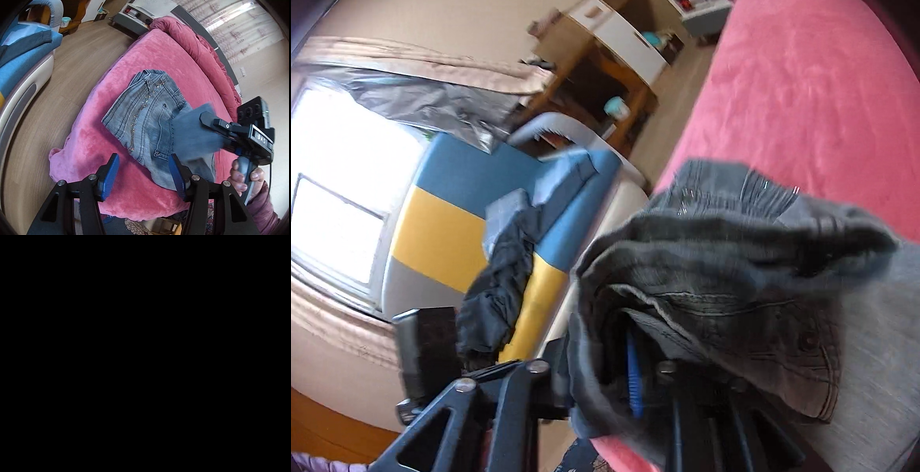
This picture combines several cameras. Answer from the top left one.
Report the point-to-point distance between the pink bed at pixel (153, 54) and the rolled red duvet at pixel (198, 47). Report lengths in cm. Just the number.
Answer:
66.7
Range to the rolled red duvet at pixel (198, 47)? Report lengths in cm. Just the number.
Answer:
69.3
Work out which of the spot at pixel (217, 137) and the pink bed at pixel (153, 54) is closer to the camera.
Answer:
spot at pixel (217, 137)
Find the real distance, not the image one, between the spot at pixel (95, 124) and the spot at pixel (160, 57). Report lengths in cm. Just the number.
Answer:
38.6
Given 20 cm, is the spot at pixel (160, 57) nearer the camera than that? (yes/no)
Answer:
no
Work out which of the spot at pixel (167, 161) and the spot at pixel (169, 86) is closer to the camera.
Answer:
spot at pixel (167, 161)
Estimate the distance between the camera and the spot at pixel (124, 133). Report lengths in cm. Just the number.
Answer:
14.5
distance from camera to the spot at pixel (95, 124)? Report lengths in cm. Just the number.
Answer:
16.8
